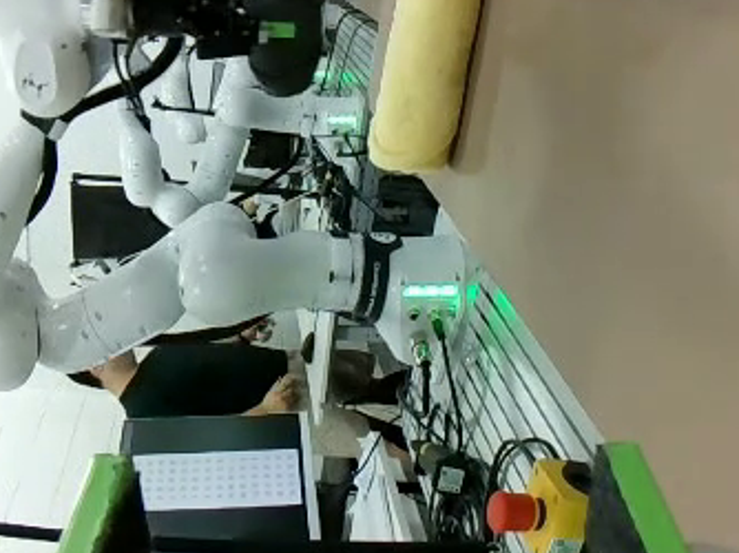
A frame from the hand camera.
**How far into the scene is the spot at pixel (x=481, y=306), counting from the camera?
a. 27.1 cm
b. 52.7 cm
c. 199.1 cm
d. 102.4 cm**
d. 102.4 cm

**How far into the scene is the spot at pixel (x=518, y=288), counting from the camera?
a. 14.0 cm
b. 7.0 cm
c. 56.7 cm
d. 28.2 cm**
c. 56.7 cm

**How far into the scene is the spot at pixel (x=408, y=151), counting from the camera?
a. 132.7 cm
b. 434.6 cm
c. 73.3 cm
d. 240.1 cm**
c. 73.3 cm

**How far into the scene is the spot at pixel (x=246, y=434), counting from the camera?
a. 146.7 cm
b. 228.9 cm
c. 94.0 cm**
a. 146.7 cm

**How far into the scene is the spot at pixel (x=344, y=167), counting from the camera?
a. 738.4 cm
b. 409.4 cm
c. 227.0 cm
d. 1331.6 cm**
c. 227.0 cm

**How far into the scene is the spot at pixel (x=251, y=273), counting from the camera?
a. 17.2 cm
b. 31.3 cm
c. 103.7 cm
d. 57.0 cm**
c. 103.7 cm

